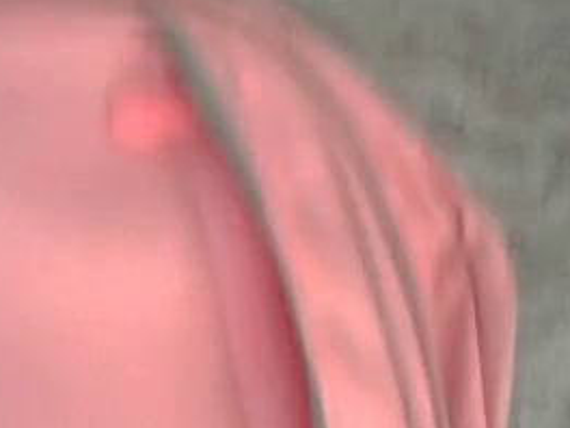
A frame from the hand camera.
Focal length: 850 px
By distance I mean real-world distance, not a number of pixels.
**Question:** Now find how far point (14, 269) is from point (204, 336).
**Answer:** 0.060 meters

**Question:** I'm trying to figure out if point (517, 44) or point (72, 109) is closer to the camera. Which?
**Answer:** point (72, 109)

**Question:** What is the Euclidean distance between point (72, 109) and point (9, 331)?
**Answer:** 0.072 meters

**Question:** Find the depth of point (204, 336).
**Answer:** 0.264 meters

